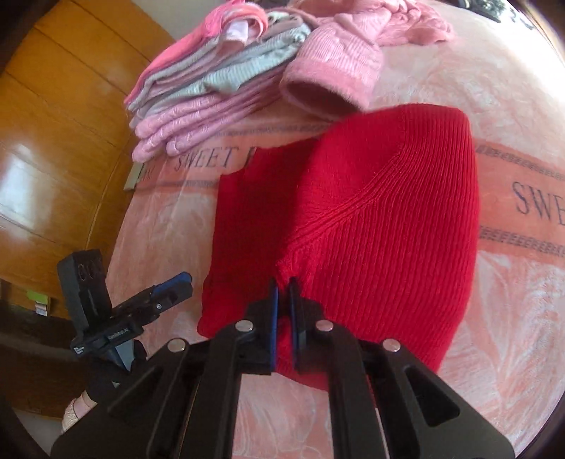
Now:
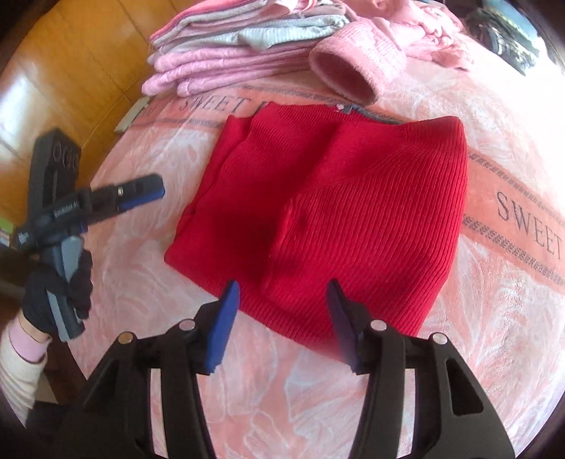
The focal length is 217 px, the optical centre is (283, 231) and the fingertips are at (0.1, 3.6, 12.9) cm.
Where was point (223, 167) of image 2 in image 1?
[228, 233]
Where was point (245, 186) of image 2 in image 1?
[253, 251]
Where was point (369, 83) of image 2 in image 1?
[350, 101]
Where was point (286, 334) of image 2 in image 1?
[317, 387]
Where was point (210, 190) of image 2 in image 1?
[222, 259]
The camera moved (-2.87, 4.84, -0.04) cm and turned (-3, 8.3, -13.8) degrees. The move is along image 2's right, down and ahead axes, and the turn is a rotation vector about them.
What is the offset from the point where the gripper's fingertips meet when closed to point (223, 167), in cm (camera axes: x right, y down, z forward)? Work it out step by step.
Same point in image 1: (228, 233)
Lens distortion: too large to triangulate
Depth ≈ 25.4 cm
Right of the camera ≈ -7.5 cm
Down from the camera ≈ -8.0 cm
Offset = (right, down, depth) - fingertips = (-7.5, -8.0, 25.4) - (0.1, 3.6, 12.9) = (-7.6, -11.6, 12.5) cm
If I closed now, would that point be between the fingertips? no
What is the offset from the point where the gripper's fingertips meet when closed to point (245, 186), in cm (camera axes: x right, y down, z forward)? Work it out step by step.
Same point in image 1: (253, 251)
Lens distortion: small
Without the rotation = (253, 251) rotated by (3, -8.3, 13.8) degrees = (218, 228)
Parallax in y = 228 - 186 = 42 px
Pixels from centre = 228 - 231 = -3 px
Depth = (focal length × move down - pixels from centre × move ahead) / parallax = (217 × 4.84 - (-3) × (-0.04)) / 42 = (1050.28 - 0.12) / 42 = 1050.16 / 42 = 25.0 cm
Right of the camera ≈ -4.6 cm
Down from the camera ≈ -5.3 cm
Offset = (right, down, depth) - fingertips = (-4.6, -5.3, 25.0) - (0.1, 3.6, 12.9) = (-4.7, -8.9, 12.1) cm
If I closed now, would that point be between the fingertips? no
